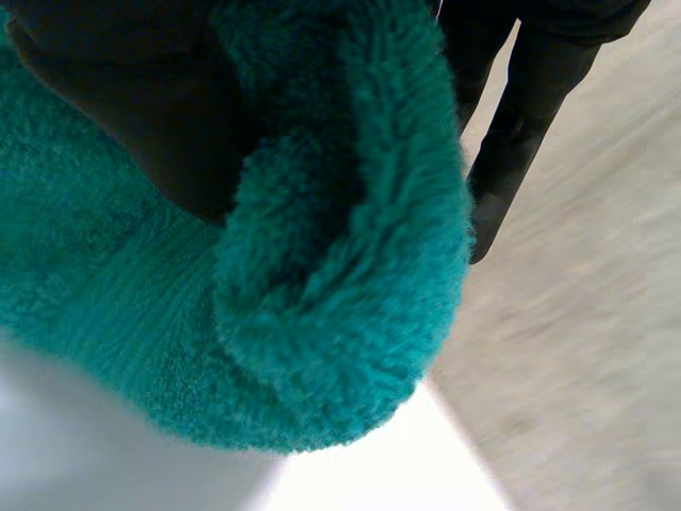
> Give me the range from the camera to the spot at x=371, y=463. Use millimeters. Roughly is fine.
Looks like 352 millimetres.
> what is distance of the spot at x=629, y=157 to the camera
Use millimeters. Roughly is fine.
The spot at x=629, y=157 sits about 538 millimetres away.
> How far does the spot at x=629, y=157 sit from the spot at x=500, y=247? Use millimeters. Roughly is fine.
Close to 196 millimetres.
> From the camera's point of view, which is nearer: the spot at x=500, y=247 or the spot at x=145, y=490?
The spot at x=145, y=490, it seems.
> What's the distance from my viewpoint to the spot at x=660, y=365? Use millimeters. Roughly is fine.
Depth: 471 millimetres.
> Using depth, how far is the spot at x=659, y=310 from the spot at x=145, y=490? Use millimeters. Roughly is fine.
Around 552 millimetres, point to point.
